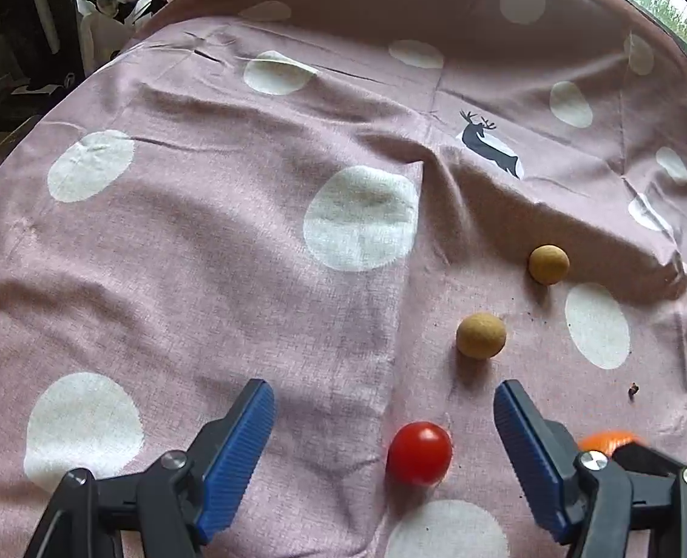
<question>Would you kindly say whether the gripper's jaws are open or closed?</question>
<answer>They are open.</answer>
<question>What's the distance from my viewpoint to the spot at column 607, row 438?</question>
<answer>approx. 0.158 metres</answer>
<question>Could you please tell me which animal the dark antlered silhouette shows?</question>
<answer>A deer.</answer>
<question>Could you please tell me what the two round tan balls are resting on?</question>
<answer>The two tan balls are on the pink cloth with white spots.</answer>
